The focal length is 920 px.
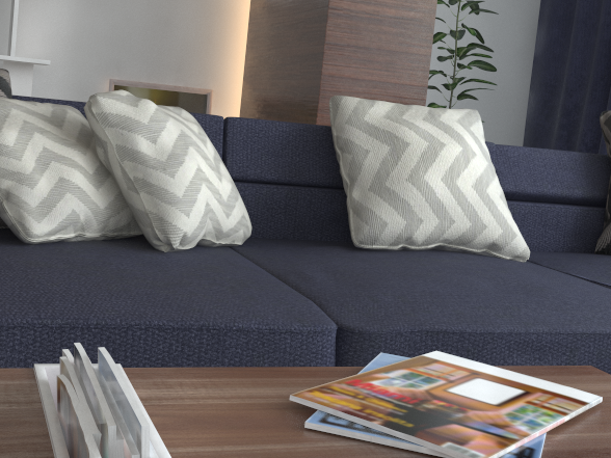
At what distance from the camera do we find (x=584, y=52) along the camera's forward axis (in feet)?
15.0

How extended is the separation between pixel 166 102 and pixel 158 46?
0.27m

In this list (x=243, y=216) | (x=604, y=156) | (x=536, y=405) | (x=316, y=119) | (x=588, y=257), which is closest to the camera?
(x=536, y=405)

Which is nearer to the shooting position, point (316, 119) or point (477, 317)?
point (477, 317)

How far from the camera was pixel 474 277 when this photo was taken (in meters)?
1.99

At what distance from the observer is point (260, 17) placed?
4.21m

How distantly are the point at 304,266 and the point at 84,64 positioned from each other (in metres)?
2.64

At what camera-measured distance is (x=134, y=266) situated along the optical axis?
174cm

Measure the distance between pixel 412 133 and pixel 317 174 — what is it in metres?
0.28

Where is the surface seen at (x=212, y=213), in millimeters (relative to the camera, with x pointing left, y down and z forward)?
(208, -35, 2057)

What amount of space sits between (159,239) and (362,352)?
1.84 feet

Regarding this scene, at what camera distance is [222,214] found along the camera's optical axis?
6.87ft

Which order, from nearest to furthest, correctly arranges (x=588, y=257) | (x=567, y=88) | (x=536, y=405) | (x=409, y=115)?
1. (x=536, y=405)
2. (x=409, y=115)
3. (x=588, y=257)
4. (x=567, y=88)

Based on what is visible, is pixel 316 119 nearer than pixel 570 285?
No

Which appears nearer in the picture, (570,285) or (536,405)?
(536,405)

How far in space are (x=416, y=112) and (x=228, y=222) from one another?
0.65m

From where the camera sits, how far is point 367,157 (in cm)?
231

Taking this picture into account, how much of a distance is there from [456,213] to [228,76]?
8.05 feet

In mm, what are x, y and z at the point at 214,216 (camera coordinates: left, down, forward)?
(204, -29, 2066)

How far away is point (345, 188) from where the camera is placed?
2.34 metres

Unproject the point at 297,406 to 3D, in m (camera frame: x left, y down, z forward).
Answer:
(0.01, 0.18, 0.96)

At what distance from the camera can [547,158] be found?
278 centimetres

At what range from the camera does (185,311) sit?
1490 mm
